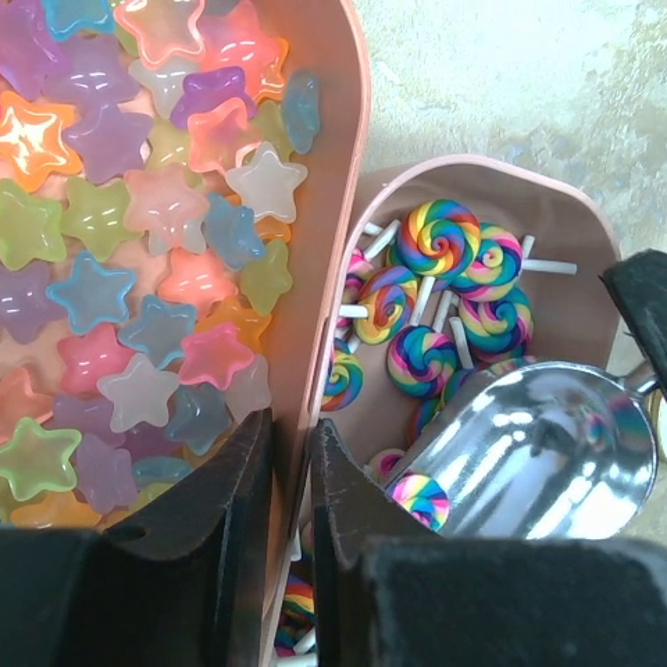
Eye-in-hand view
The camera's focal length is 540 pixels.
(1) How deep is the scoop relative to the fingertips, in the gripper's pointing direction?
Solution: 7 millimeters.
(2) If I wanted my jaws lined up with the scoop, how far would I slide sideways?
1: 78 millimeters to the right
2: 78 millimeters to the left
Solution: 1
